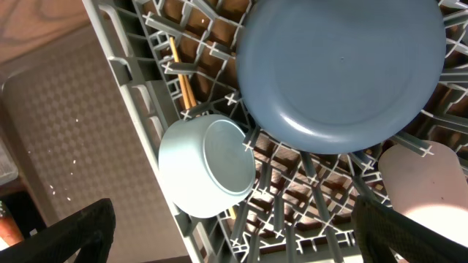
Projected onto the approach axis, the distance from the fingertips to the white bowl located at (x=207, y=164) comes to twelve centimetres.
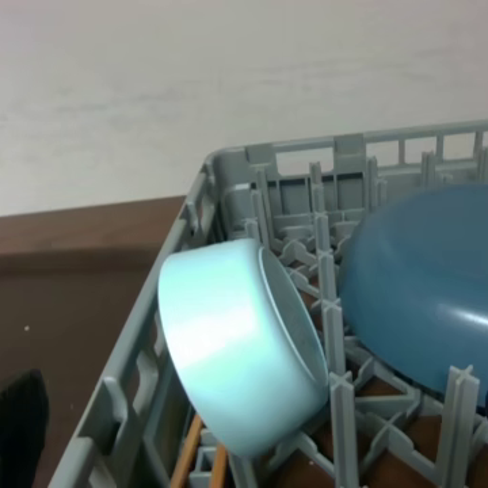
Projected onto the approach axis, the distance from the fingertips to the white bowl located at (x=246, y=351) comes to eight centimetres.
